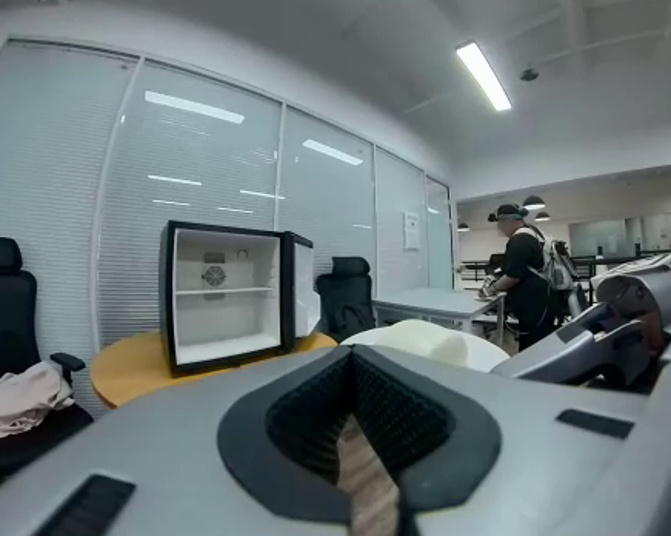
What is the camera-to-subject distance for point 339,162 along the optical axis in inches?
74.59

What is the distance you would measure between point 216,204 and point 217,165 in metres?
0.246

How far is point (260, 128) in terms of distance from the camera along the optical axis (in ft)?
4.699

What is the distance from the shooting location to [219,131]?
125.4 cm

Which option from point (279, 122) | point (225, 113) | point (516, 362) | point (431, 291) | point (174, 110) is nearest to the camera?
point (516, 362)

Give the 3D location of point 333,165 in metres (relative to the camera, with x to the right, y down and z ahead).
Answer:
(-0.027, -0.870, 1.852)

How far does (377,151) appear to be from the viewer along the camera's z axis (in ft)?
7.357

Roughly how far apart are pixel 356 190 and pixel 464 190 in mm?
2484

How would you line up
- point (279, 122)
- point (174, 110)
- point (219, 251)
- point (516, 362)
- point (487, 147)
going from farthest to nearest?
point (487, 147), point (279, 122), point (174, 110), point (219, 251), point (516, 362)

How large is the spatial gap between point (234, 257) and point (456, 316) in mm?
1388

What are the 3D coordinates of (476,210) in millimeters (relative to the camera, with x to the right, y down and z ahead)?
(2831, -1106, 4087)

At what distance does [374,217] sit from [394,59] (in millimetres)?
1978

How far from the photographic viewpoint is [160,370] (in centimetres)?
64.3

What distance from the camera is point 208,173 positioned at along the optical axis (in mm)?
1234

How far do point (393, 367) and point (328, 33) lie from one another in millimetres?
3028

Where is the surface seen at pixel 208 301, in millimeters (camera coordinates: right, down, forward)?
(-500, 139, 871)

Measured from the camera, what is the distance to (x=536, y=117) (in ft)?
7.699

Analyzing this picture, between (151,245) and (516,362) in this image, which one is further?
(151,245)

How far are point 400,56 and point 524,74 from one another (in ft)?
4.559

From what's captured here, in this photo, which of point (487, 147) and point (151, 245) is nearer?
point (151, 245)

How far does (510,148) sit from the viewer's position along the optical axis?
2763 millimetres

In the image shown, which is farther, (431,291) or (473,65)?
(431,291)

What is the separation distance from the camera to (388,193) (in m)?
2.342
